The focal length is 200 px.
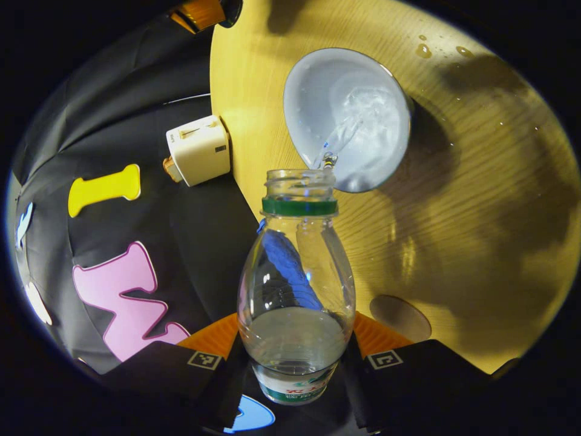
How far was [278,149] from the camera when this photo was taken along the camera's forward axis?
231 millimetres

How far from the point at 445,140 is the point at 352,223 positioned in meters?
0.13

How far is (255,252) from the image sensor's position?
0.08 m

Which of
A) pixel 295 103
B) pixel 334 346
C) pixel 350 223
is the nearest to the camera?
pixel 334 346

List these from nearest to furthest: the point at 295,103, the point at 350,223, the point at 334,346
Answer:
the point at 334,346, the point at 295,103, the point at 350,223

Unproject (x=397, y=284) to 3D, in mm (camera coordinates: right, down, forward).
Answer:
(108, 76, 161)

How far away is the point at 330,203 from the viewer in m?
0.08

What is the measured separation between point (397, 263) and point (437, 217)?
0.232 ft

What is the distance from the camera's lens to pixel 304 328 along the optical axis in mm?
71

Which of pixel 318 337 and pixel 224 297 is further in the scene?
pixel 224 297

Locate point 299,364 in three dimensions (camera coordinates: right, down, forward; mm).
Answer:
(4, 78, 64)

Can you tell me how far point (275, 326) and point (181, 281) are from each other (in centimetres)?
39.0

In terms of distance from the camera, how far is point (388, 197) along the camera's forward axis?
130mm

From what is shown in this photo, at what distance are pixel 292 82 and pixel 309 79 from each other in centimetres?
1.1

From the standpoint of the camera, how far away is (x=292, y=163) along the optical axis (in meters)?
0.22

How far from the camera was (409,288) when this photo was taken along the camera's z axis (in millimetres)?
147

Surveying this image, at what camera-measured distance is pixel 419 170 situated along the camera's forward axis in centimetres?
9.7

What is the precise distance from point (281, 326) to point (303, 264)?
0.04 meters

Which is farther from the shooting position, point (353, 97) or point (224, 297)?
point (224, 297)

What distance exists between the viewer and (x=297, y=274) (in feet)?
0.24

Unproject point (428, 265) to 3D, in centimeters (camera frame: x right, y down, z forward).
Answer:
(11.0, 4.3, 11.9)

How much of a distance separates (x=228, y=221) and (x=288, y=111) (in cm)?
39.6

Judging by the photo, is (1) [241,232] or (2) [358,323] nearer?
(2) [358,323]
